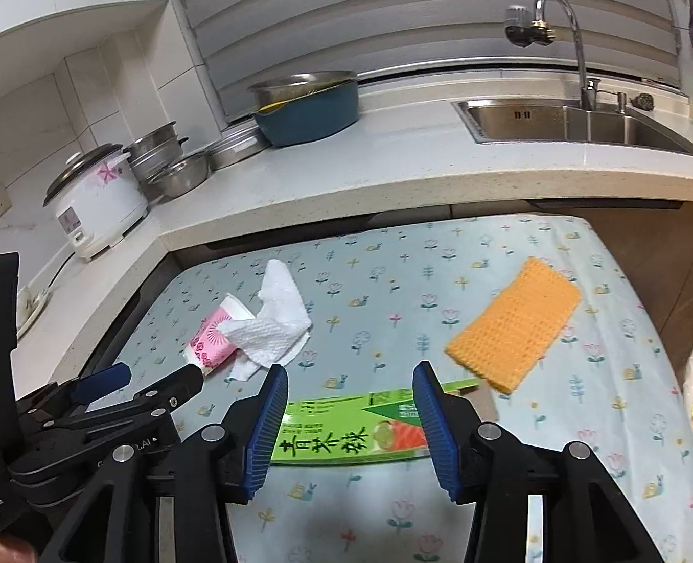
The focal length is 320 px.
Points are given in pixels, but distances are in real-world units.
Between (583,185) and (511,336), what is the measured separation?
10.01 inches

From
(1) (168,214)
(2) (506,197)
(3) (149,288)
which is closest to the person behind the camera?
(2) (506,197)

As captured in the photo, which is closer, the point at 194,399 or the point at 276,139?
the point at 194,399

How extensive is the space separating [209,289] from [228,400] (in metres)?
0.224

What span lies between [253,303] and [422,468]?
0.916ft

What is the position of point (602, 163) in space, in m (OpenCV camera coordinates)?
(0.340, -0.163, 0.299)

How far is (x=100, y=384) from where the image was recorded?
0.170 metres

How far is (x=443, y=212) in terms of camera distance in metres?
0.411

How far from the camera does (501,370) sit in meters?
0.207

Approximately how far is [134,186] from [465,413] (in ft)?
2.698

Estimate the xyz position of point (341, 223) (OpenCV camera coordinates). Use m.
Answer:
(-0.008, -0.082, 0.438)

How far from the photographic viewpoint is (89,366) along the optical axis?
348 millimetres

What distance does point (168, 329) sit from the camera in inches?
15.88

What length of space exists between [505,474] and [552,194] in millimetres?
386

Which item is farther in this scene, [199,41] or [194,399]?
[199,41]

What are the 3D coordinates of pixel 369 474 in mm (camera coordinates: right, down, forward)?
(15, 131, 186)

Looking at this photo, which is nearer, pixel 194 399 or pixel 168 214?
pixel 194 399

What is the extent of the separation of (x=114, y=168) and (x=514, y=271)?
31.08 inches

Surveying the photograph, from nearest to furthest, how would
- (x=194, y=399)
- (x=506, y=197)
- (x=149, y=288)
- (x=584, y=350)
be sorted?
(x=584, y=350)
(x=194, y=399)
(x=506, y=197)
(x=149, y=288)

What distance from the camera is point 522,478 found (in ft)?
0.180

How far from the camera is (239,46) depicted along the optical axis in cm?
76.9

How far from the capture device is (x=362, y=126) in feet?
2.223

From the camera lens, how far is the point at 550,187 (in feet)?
1.070
